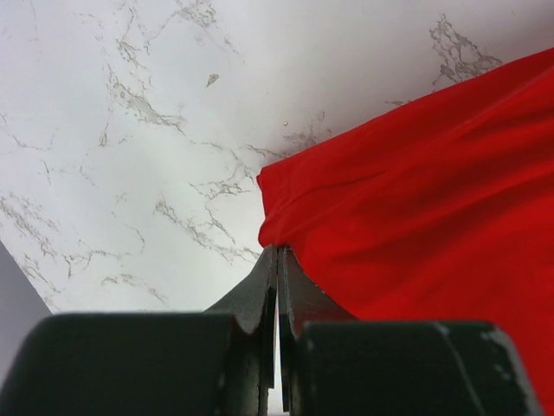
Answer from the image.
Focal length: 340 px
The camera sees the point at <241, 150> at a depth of 0.252 meters.
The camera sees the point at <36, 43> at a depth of 0.269 meters.
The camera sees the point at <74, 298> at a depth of 0.343 meters.
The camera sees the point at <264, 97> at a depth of 0.237 meters.
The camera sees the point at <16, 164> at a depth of 0.311 meters.
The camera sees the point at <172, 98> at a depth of 0.254 meters.
